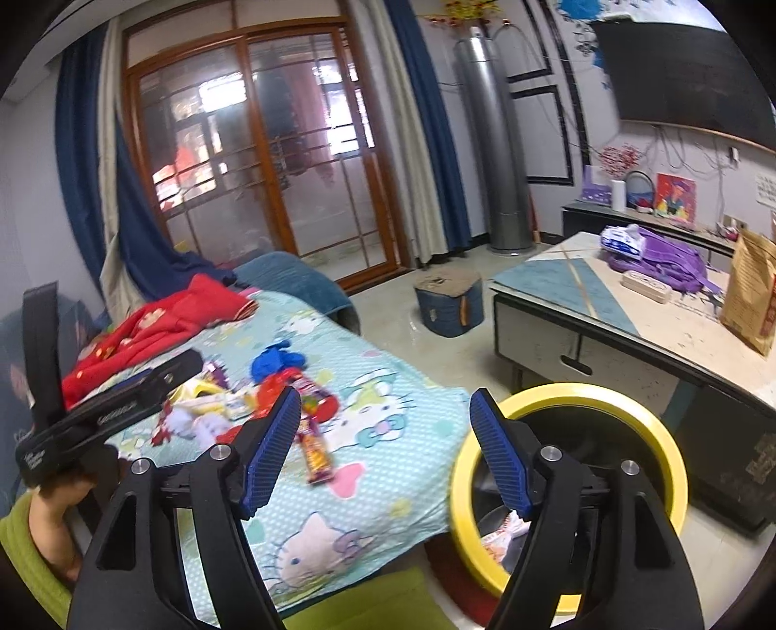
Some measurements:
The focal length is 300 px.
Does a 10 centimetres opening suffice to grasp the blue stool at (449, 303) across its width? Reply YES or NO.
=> NO
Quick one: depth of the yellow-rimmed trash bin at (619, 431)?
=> The yellow-rimmed trash bin at (619, 431) sits about 10.4 inches away.
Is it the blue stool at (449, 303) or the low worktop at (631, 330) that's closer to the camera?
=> It's the low worktop.
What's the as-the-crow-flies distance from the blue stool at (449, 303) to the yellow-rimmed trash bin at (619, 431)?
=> roughly 41.5 inches
